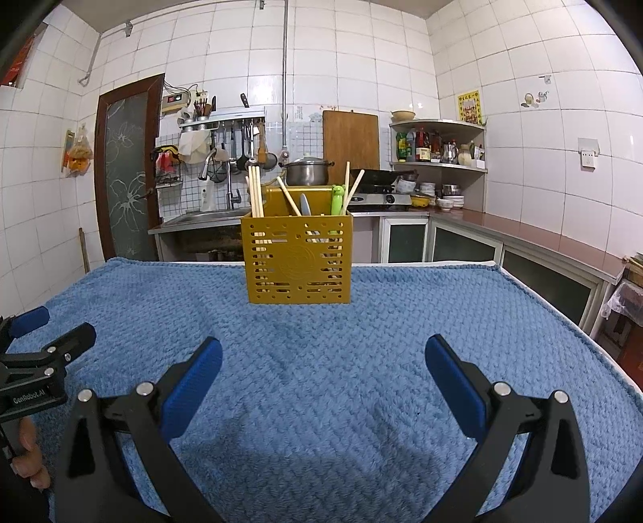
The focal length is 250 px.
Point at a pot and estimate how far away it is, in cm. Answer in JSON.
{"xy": [309, 169], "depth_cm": 128.1}
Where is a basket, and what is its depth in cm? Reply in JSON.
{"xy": [297, 258], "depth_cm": 33.7}
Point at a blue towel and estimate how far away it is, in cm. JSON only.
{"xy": [324, 416], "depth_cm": 17.6}
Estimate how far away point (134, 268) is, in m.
0.490
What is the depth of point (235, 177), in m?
1.499
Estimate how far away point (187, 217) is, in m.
1.311
